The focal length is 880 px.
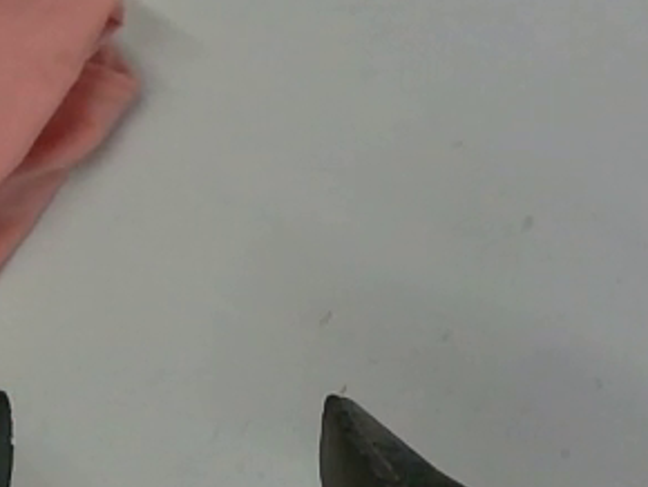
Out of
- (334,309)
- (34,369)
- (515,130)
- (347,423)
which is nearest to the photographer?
(347,423)

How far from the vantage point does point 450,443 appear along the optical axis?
439 mm

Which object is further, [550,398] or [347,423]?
[550,398]

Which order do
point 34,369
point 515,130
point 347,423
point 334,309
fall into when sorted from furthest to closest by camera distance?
point 515,130
point 334,309
point 34,369
point 347,423

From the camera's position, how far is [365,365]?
0.43 m

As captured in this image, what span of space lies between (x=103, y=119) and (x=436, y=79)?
0.17 m

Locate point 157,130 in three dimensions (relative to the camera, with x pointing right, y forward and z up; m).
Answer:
(-0.080, 0.420, 0.054)

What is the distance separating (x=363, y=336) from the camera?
0.43 meters

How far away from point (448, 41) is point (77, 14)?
0.652 ft

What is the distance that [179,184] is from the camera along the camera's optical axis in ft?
1.37

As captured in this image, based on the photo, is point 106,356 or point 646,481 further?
point 646,481

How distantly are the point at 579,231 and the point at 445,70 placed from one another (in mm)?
109

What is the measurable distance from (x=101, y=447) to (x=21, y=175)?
12.8 cm

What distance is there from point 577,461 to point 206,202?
0.748 feet

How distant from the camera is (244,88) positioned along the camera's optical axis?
437 mm

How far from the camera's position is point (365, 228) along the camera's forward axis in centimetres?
44.4

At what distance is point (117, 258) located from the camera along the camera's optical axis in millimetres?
404

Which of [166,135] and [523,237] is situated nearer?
[166,135]

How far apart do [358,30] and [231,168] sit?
100mm

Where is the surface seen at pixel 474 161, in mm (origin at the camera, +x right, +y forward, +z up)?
(75, 468, 41)

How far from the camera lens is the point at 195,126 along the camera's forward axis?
1.398 ft

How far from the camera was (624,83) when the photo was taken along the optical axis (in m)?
0.50

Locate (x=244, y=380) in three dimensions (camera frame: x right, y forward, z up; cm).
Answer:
(-3.8, 41.2, -6.5)
